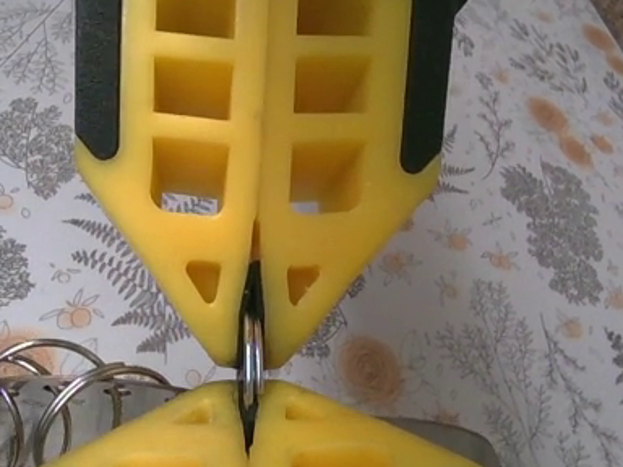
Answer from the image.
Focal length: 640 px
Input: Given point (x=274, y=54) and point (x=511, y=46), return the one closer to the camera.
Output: point (x=274, y=54)
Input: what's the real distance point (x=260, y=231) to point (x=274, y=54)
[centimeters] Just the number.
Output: 2.5
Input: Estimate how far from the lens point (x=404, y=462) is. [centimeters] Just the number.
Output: 7.1
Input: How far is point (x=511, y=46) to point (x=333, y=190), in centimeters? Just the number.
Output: 58.3
